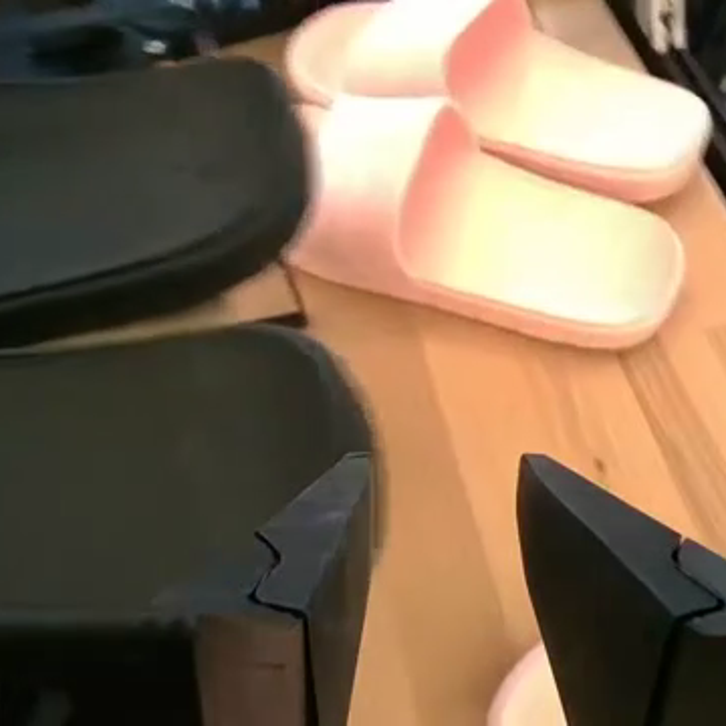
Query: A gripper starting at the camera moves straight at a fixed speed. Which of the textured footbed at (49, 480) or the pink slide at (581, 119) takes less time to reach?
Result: The textured footbed
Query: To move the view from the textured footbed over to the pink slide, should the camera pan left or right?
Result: Right
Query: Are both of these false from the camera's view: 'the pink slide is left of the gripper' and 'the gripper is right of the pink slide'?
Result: Yes
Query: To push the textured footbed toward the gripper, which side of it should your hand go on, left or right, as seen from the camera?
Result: Left
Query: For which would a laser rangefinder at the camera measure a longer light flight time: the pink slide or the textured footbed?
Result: The pink slide
